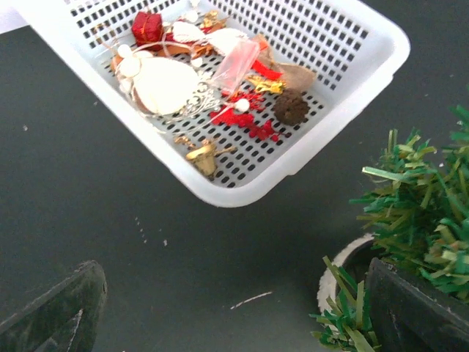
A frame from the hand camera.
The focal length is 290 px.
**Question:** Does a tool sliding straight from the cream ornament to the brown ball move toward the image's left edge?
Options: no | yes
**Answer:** no

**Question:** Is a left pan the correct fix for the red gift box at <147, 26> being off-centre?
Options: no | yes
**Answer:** yes

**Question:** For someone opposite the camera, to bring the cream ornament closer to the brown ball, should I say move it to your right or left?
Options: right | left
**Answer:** left

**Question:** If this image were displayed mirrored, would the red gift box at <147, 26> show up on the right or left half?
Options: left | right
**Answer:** right

